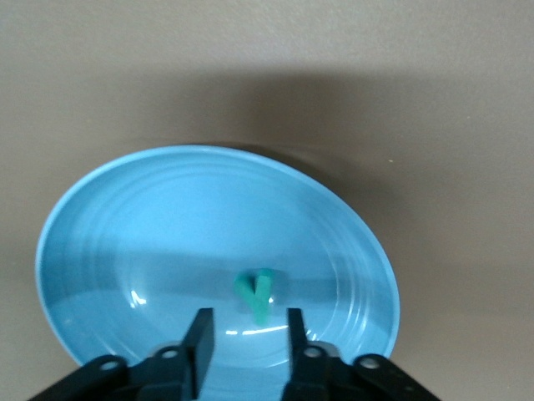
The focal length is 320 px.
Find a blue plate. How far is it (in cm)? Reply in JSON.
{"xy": [108, 242], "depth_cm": 17.8}
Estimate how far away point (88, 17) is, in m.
0.144
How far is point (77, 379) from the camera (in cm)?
10.1
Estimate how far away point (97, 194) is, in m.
0.159
